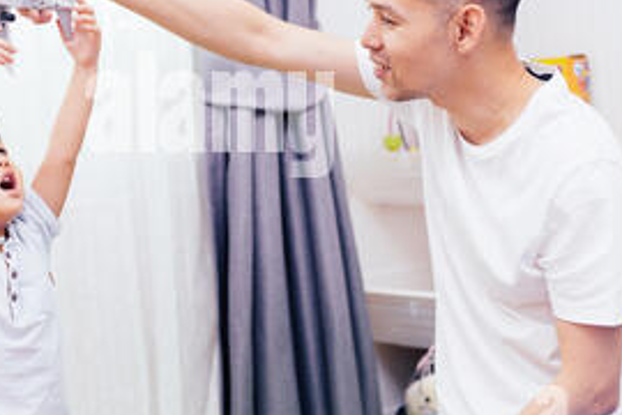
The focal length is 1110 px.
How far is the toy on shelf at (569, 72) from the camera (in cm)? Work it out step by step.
Edge pixels: (539, 57), (590, 101)
True span: about 14.5 cm
Span in the image = sqrt((590 - 539)^2 + (101 - 57)^2) = 67 px
Distance from the camera = focal length * true span / span in the image = 1110 * 14.5 / 67 = 240.2 cm
